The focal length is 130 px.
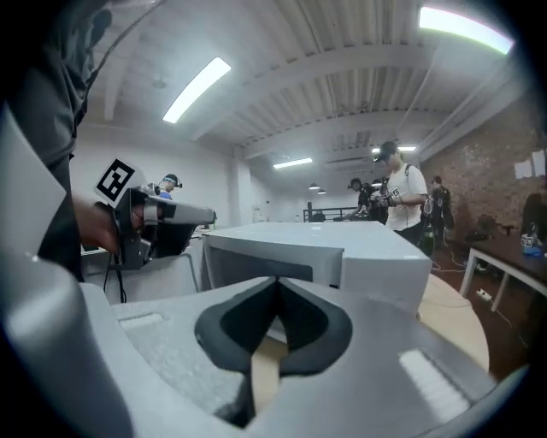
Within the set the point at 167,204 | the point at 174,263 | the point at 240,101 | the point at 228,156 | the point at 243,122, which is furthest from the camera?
the point at 228,156

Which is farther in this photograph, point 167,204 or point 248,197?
point 248,197

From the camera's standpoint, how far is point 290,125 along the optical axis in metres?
2.581

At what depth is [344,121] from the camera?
7.028 feet

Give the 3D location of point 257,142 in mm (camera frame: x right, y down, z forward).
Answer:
(-511, -2006, 3202)

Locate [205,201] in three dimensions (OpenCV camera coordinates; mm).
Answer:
(-1632, -350, 2749)

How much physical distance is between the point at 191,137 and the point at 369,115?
366.4cm

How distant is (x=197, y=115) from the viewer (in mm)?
1824

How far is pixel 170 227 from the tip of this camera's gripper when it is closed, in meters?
0.150

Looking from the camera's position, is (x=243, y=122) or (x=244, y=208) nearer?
(x=243, y=122)

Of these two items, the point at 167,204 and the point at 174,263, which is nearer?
the point at 167,204

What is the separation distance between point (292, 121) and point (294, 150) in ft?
4.987

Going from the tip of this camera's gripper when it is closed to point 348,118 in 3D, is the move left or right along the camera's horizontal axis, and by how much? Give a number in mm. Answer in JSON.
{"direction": "right", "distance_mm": 1486}

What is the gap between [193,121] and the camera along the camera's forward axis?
198.0cm

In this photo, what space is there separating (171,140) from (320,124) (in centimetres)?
310.9

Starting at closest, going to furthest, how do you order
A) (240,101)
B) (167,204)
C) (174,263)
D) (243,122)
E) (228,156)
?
(167,204), (174,263), (240,101), (243,122), (228,156)

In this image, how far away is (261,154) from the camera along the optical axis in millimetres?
3331

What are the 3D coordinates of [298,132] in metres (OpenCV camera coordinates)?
(0.508, -1.946, 2.656)

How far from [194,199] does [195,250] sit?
9.019ft

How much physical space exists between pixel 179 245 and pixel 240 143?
3.750m

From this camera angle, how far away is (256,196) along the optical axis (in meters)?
4.371

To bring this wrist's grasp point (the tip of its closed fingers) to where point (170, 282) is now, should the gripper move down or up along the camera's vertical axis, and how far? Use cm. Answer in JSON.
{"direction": "down", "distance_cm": 10.2}

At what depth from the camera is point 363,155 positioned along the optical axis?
3.480 meters

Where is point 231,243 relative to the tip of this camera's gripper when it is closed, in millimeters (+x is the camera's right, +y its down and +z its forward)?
(-88, 3, 154)

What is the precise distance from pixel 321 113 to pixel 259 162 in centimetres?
277.2

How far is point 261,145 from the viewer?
10.399 feet

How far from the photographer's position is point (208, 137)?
2645mm
